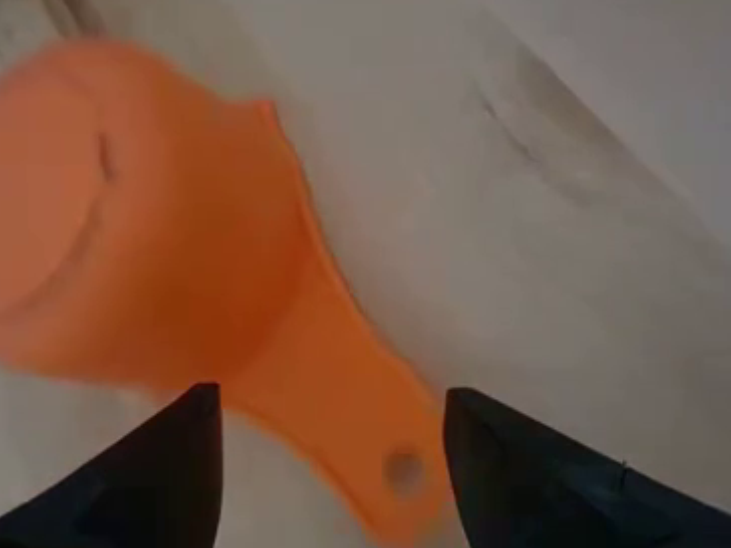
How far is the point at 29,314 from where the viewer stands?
120mm

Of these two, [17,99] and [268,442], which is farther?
[268,442]

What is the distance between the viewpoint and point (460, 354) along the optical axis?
137 millimetres

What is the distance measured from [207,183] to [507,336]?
0.066 metres

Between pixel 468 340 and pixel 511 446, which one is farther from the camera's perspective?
pixel 468 340

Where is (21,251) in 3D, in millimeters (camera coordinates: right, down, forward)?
(-68, -4, 121)

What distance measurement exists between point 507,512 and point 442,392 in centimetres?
5.1

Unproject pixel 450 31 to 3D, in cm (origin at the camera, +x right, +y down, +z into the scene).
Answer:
(1.9, -5.5, 15.4)

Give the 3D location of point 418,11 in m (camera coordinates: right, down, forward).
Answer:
(0.012, -0.062, 0.158)

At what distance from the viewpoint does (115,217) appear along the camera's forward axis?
11.4 centimetres

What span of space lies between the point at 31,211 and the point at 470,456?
0.305 feet

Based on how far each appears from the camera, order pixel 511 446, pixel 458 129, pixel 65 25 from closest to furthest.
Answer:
pixel 511 446, pixel 458 129, pixel 65 25

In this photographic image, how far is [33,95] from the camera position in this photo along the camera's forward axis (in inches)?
5.02

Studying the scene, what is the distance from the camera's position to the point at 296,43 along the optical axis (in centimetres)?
17.1

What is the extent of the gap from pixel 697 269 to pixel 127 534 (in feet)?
0.355

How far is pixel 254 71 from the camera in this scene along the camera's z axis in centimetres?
17.5

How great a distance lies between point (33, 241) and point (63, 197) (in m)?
0.011

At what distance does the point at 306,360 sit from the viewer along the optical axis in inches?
5.86

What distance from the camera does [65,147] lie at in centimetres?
12.0

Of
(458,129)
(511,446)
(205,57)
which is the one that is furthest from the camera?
(205,57)

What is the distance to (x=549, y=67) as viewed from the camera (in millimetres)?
143

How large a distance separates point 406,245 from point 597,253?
0.039 metres

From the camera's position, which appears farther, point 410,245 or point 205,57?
point 205,57
